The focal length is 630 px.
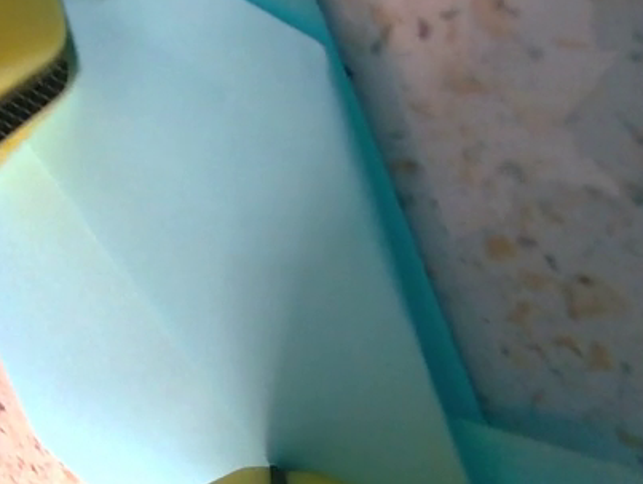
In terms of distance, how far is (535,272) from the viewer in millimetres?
65

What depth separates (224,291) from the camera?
0.280 feet

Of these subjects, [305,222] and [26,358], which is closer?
[305,222]

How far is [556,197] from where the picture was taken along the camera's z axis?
0.06 m

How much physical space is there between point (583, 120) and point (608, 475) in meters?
0.04

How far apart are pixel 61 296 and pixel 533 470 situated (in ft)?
0.26

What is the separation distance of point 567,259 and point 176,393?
63 mm

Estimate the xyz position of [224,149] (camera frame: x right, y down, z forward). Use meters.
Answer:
(-0.012, -0.012, 0.078)

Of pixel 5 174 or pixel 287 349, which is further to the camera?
pixel 5 174

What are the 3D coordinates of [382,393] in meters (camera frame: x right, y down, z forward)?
(0.007, 0.019, 0.077)

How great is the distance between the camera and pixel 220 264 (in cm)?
8.4

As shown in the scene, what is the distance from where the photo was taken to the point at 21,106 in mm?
83

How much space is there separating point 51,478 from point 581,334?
0.11 metres

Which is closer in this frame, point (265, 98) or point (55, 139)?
point (265, 98)

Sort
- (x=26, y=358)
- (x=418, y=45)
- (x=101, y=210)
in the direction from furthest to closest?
(x=26, y=358), (x=101, y=210), (x=418, y=45)

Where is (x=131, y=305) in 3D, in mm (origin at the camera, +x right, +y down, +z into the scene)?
(-30, 10, 97)

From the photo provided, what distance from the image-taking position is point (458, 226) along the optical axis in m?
0.07

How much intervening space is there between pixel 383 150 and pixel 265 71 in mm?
16

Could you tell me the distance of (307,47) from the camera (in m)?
0.07

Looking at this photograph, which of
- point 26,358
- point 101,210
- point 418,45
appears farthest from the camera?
point 26,358

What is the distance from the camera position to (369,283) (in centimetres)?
7.3

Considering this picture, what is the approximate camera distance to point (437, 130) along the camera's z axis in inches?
2.60
